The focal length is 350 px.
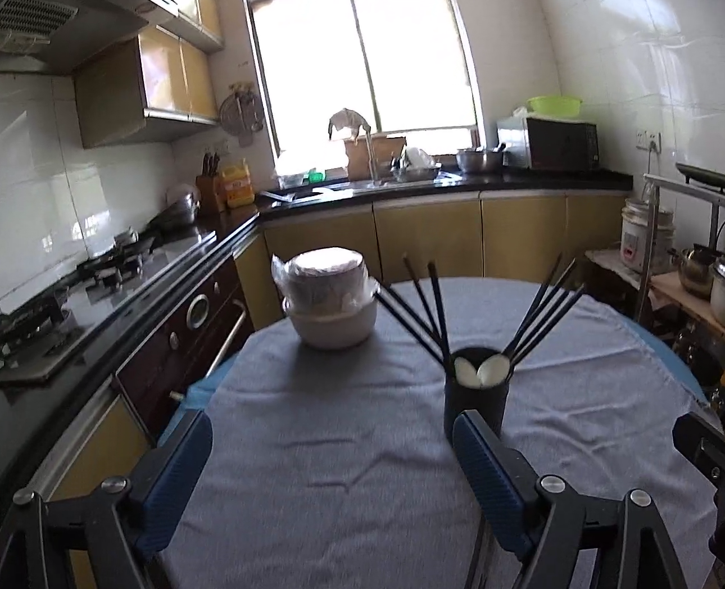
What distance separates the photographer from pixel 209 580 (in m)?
0.231

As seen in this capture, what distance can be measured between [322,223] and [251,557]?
1146 millimetres

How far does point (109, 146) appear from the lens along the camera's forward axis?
1054 mm

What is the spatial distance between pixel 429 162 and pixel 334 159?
58.6cm

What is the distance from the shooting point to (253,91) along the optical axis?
1531 millimetres

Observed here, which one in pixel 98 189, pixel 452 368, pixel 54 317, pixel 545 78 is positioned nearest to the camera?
pixel 452 368

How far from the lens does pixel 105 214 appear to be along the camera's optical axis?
103.6 centimetres

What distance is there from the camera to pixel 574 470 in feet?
1.008

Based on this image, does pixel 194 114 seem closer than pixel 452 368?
No

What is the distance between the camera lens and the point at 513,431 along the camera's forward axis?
0.385 meters

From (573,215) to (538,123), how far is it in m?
0.445

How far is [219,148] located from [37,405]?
5.561 ft

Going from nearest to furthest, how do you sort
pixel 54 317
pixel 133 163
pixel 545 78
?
1. pixel 54 317
2. pixel 133 163
3. pixel 545 78

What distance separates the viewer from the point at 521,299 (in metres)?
0.703

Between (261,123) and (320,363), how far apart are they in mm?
1512

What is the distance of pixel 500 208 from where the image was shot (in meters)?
1.273

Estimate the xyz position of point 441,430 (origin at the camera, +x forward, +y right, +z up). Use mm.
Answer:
(410, 104, -172)

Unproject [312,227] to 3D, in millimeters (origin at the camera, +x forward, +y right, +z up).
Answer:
(1281, -185, 253)

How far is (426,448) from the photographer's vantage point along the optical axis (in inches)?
15.22

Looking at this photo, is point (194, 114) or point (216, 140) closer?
point (194, 114)

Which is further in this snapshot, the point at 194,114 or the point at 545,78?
the point at 545,78

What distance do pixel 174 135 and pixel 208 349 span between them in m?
1.327

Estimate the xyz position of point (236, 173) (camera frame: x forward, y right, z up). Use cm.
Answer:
(162.9, -63.5, 63.6)
